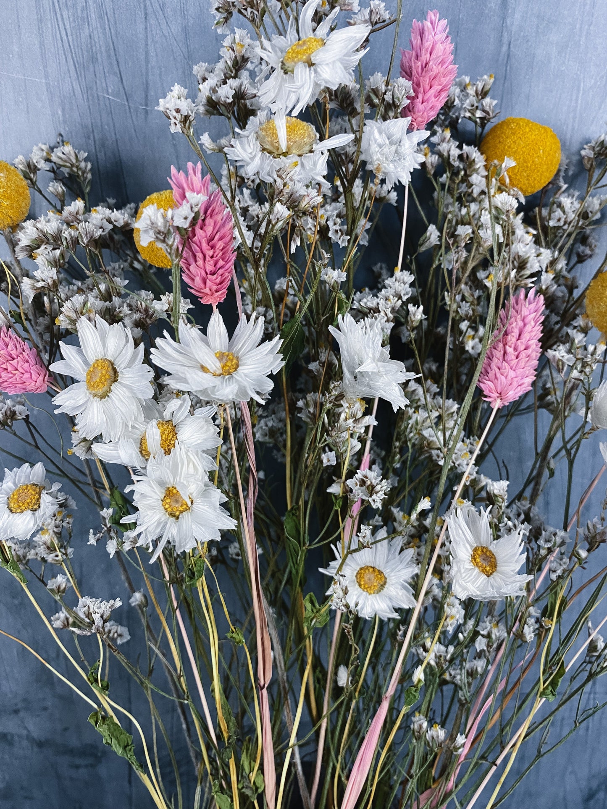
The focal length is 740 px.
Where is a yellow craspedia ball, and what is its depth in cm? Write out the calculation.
Pixel: (524, 152)
Edge pixels: (492, 126), (553, 176)
Apparent span = sqrt((553 - 492)^2 + (176 - 126)^2) = 79 px
Actual span: about 2.6 cm
Depth = focal length * actual span / apparent span = 740 * 2.6 / 79 = 24.4 cm
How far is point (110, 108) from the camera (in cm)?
25.7
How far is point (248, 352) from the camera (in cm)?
17.9
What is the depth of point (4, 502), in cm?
21.8
